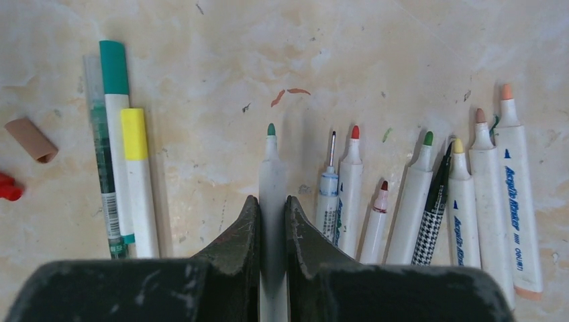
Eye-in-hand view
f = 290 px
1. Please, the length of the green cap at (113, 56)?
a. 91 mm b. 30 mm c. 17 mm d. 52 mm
b. 30 mm
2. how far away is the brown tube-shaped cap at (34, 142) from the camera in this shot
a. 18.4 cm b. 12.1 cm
a. 18.4 cm
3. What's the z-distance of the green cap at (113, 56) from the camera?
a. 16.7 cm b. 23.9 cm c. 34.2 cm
a. 16.7 cm
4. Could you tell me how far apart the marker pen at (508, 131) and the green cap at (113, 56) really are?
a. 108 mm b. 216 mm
b. 216 mm
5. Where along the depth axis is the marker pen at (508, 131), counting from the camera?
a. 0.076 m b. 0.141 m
b. 0.141 m
